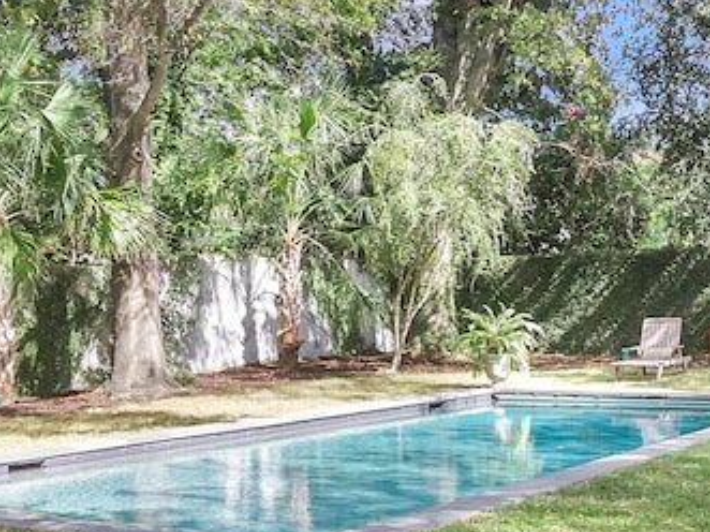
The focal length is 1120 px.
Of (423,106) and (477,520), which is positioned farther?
(423,106)

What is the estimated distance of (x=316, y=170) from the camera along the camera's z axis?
18.8 m

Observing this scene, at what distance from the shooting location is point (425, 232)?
59.1ft

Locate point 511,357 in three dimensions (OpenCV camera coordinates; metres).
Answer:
(2.29, 1.33, 16.54)

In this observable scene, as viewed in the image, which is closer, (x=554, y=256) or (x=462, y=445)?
(x=462, y=445)

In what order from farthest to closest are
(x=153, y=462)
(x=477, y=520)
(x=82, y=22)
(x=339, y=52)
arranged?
(x=339, y=52) > (x=82, y=22) > (x=153, y=462) > (x=477, y=520)

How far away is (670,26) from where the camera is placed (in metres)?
21.5

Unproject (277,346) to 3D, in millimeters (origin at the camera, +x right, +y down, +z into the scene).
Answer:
(-1470, 1527, 21372)

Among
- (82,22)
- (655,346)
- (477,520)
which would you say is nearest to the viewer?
(477,520)

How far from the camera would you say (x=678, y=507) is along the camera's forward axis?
692 centimetres

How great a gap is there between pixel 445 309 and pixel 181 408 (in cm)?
869

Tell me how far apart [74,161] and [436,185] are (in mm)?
5985

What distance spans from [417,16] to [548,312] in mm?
6665

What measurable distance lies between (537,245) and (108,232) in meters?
12.6

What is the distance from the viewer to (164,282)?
62.1ft

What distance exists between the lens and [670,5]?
2119 centimetres

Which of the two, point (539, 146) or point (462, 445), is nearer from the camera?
point (462, 445)

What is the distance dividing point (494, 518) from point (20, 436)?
6564 mm

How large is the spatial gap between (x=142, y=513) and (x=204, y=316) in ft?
37.7

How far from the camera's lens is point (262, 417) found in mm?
13178

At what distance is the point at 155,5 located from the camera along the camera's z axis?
1314 centimetres

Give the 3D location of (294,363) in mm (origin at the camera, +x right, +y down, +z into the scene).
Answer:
(-1064, 1723, 19883)

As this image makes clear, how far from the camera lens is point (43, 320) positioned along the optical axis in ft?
54.0
